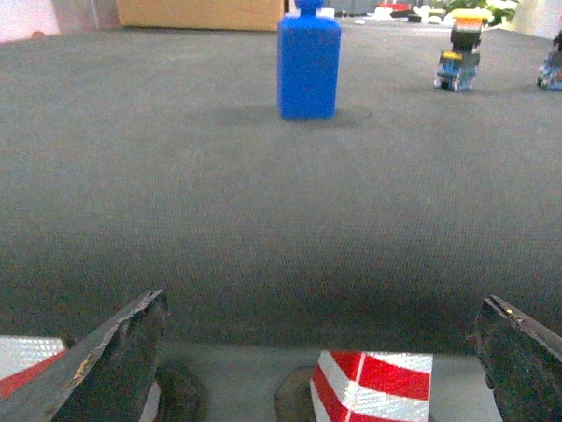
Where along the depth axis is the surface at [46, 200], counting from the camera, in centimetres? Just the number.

21.2

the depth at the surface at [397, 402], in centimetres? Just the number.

62.6

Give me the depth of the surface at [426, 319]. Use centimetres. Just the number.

18.4

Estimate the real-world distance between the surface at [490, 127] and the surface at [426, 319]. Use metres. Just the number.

0.203

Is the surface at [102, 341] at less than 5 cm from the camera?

No

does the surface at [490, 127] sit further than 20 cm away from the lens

Yes

